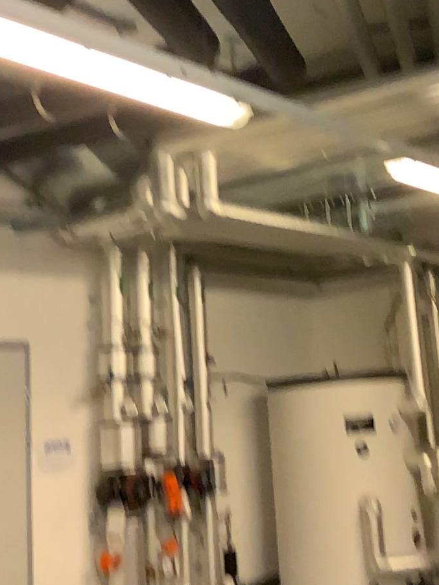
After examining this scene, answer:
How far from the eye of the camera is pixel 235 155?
4.93 metres

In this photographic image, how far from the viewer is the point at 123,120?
4.55 meters

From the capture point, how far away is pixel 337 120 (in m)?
4.74

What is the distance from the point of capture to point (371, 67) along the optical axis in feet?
14.7

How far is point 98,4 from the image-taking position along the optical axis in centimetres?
300
